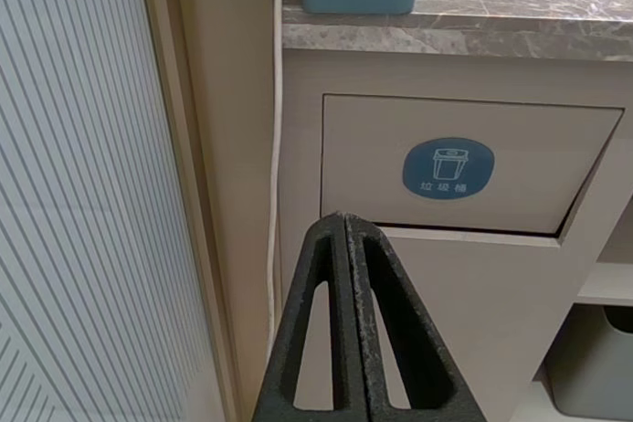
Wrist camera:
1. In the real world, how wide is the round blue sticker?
4.0 inches
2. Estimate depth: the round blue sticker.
26.7 inches
